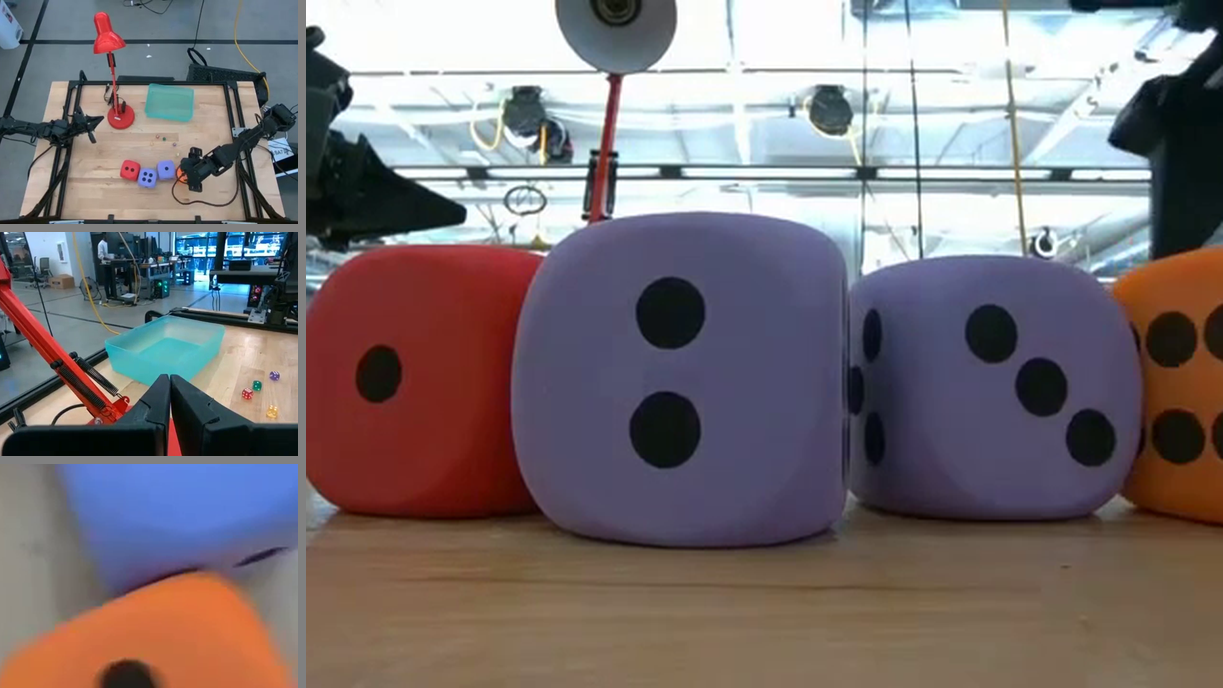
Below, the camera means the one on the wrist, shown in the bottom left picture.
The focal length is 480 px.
* **nearer the camera, the surface at (x=251, y=552) or the surface at (x=51, y=624):** surface at (x=251, y=552)
* **the surface at (x=149, y=482) camera range (cm):** 13.5
* **closest between the surface at (x=88, y=491) and the surface at (x=42, y=503):** surface at (x=88, y=491)
* **Distance (the surface at (x=42, y=503), the surface at (x=190, y=470)) (cm):** 10.1
* **depth reading for the surface at (x=190, y=470) (cm):** 13.6
* **the surface at (x=190, y=553) distance from the surface at (x=51, y=624) (cm):** 9.3
